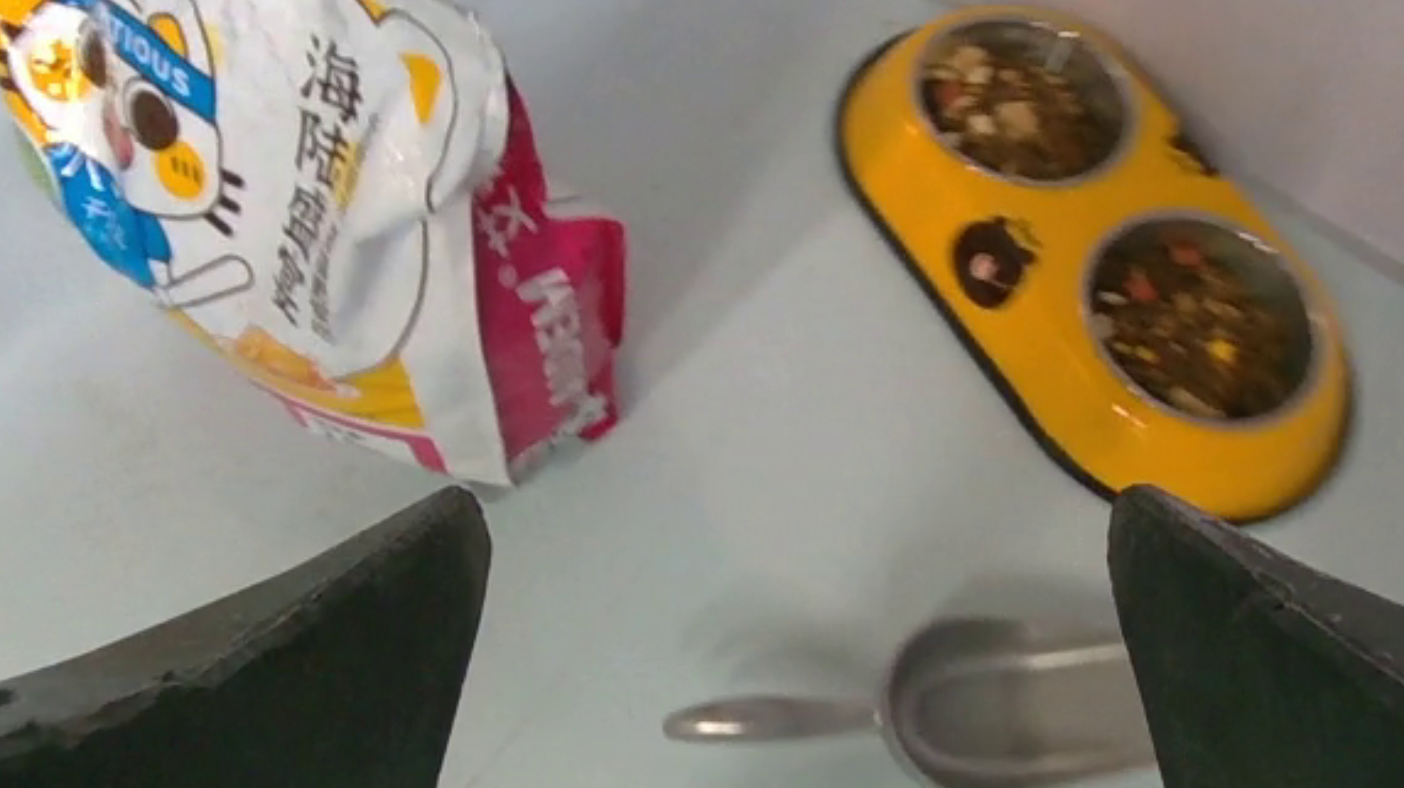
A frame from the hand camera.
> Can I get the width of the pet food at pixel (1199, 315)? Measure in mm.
126 mm
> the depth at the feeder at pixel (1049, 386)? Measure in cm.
56.9 cm
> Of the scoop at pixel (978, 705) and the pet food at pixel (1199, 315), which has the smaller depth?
The scoop
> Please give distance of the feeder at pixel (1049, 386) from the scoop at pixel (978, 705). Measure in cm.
17.4 cm
